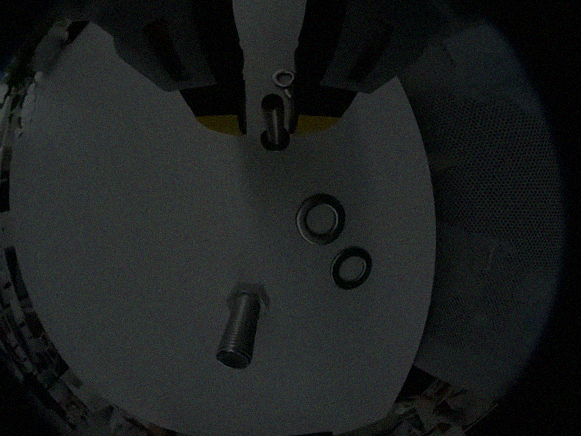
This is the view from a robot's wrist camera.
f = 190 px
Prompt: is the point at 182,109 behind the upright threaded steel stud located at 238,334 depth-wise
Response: yes

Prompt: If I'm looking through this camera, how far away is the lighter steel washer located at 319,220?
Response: 13.8 cm

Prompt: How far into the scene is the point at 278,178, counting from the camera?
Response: 13.5 cm

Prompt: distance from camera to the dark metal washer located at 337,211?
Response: 13.5 cm

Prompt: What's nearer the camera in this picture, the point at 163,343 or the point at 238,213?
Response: the point at 238,213

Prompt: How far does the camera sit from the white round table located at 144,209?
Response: 14.0 cm

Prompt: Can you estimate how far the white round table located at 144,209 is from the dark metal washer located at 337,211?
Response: 15.9 cm

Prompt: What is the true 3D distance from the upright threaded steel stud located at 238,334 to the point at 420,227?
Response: 16.8 cm

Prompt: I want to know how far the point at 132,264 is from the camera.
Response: 14.7 cm

